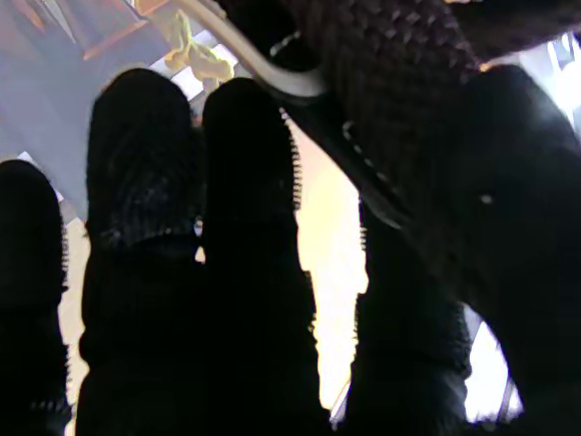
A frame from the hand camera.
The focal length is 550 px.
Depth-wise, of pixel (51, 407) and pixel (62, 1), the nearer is pixel (51, 407).
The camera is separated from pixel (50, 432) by 9.4 centimetres.
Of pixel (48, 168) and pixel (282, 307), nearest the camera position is pixel (282, 307).
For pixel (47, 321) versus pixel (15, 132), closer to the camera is pixel (47, 321).
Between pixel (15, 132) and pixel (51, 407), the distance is 33.8 centimetres.
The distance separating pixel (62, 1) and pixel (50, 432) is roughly 40.8 centimetres.
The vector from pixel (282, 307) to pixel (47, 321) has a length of 4.6 centimetres.
